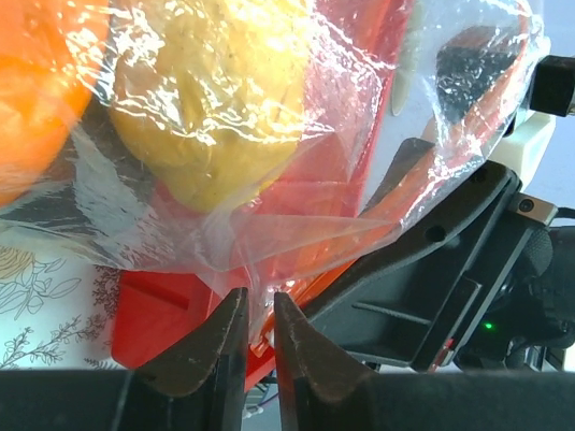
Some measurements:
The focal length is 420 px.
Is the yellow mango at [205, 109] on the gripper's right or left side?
left

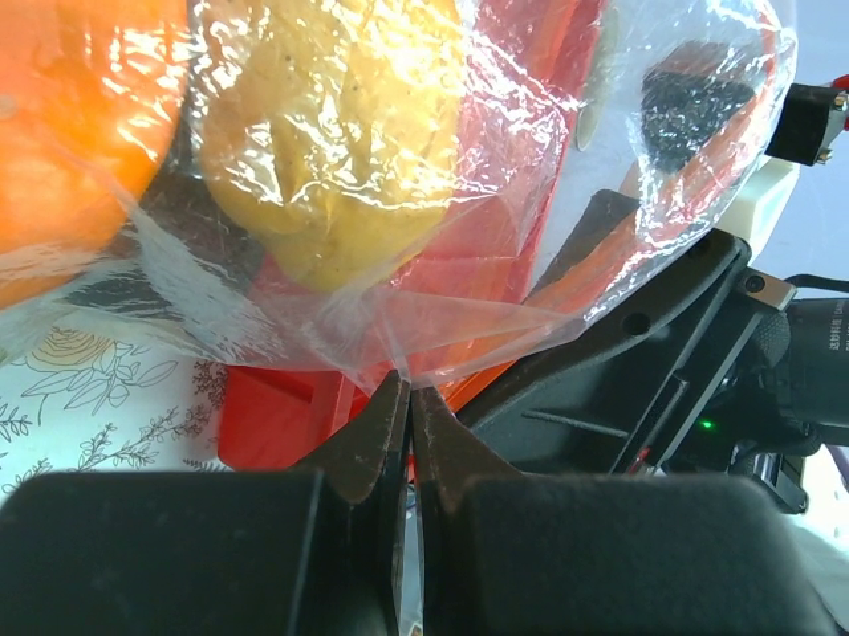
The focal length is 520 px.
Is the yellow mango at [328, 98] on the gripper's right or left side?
left

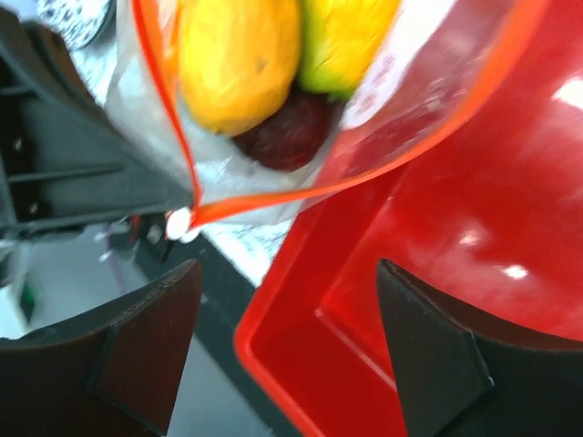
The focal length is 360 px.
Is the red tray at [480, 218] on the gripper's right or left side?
right

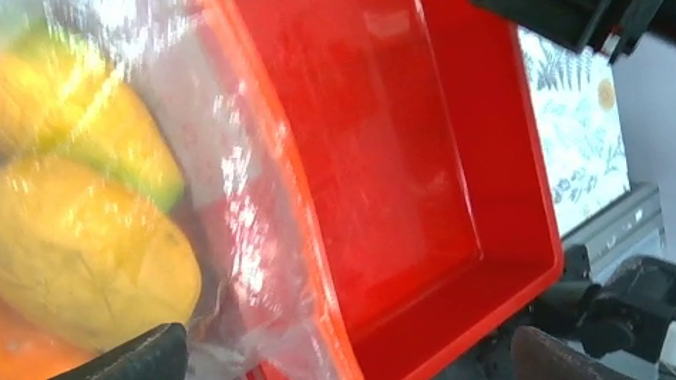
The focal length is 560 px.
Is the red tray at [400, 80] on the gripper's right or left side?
right

